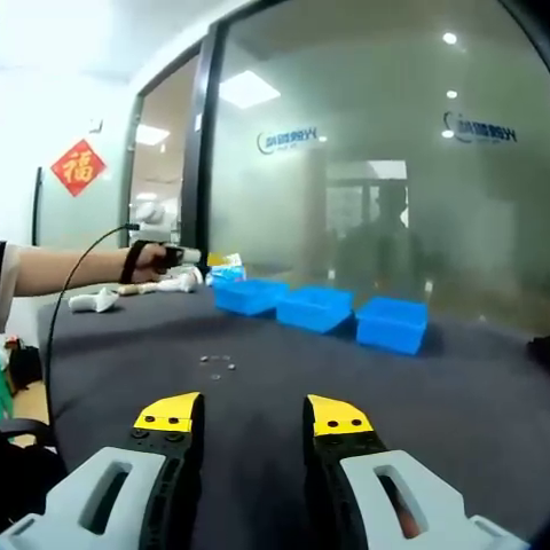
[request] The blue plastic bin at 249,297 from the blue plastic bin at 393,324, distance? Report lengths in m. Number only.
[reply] 0.297
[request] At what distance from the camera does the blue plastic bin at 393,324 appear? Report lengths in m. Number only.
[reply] 0.330
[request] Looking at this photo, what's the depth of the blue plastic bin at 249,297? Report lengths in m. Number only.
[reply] 0.517
